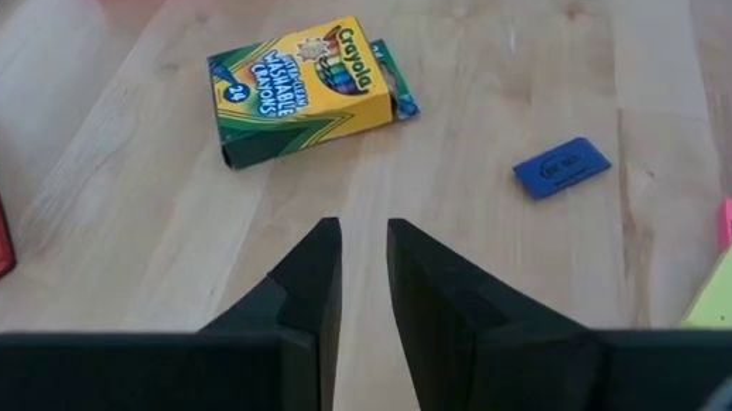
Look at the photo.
- Ignoring how they appear in the image, which is smaller: the small blue eraser at (x=571, y=163) or the crayon box at (x=308, y=86)?
- the small blue eraser
- Which horizontal direction does the crayon box at (x=308, y=86) take toward the small blue eraser at (x=571, y=163) in this image, right or left?
- right
- With respect to the small blue eraser at (x=571, y=163), does the crayon box at (x=308, y=86) appear down or up in the frame?
- up
